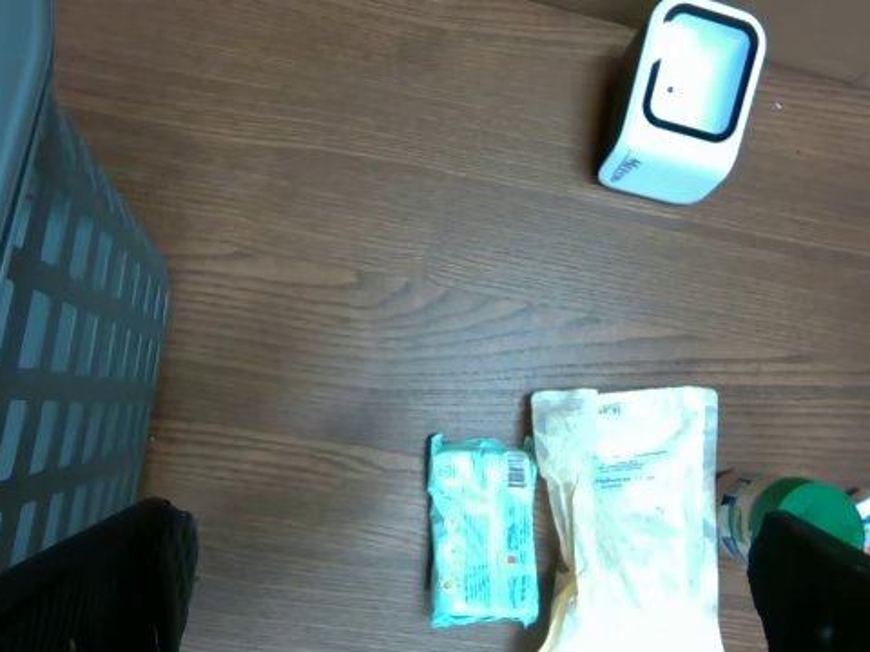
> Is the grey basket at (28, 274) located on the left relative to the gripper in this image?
Yep
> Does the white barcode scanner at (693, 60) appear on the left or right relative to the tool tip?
Right, no doubt.
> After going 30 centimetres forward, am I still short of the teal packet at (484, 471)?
Nope
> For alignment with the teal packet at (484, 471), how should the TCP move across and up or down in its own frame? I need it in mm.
It's 11 millimetres right and 194 millimetres down in the gripper's frame.
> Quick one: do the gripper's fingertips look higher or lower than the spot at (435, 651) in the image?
In the image, the gripper's fingertips appear higher than the spot at (435, 651).
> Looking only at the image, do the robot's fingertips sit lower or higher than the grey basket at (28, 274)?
The robot's fingertips are lower in the image.
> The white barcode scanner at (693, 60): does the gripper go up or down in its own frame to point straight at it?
You'd move up.
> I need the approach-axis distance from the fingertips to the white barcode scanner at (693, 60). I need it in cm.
38.5 centimetres along the approach axis.
